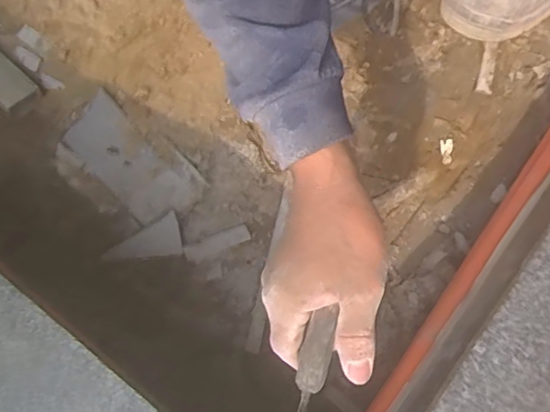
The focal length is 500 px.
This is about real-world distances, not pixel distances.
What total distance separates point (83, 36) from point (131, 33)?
54 mm

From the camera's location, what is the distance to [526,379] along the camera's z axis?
0.307 m

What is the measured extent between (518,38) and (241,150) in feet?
1.046

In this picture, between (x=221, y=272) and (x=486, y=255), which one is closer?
(x=486, y=255)

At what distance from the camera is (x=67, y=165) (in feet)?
1.743

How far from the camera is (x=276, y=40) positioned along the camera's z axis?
0.285 meters

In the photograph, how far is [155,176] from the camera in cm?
54.1

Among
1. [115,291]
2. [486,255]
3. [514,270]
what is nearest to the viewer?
[514,270]

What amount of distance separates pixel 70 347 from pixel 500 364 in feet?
0.882

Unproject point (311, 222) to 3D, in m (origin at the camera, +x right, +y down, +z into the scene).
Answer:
(0.021, 0.010, 0.293)

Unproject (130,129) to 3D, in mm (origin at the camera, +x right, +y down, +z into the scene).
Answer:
(-154, -81, 533)

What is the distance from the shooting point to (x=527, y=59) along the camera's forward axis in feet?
1.726

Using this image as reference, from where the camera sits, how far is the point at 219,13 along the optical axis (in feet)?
0.950

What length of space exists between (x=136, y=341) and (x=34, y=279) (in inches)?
4.73

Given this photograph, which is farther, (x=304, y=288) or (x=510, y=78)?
(x=510, y=78)

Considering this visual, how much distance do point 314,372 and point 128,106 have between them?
1.141 ft

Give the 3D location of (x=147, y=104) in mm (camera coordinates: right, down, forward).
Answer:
(-135, -108, 531)

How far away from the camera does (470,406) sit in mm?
304

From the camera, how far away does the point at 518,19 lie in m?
0.509

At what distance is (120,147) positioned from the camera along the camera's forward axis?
53.4 cm

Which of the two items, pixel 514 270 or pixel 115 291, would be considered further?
pixel 115 291

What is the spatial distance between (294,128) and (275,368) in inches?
11.07

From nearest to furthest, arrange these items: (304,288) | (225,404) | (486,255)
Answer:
(304,288) < (486,255) < (225,404)
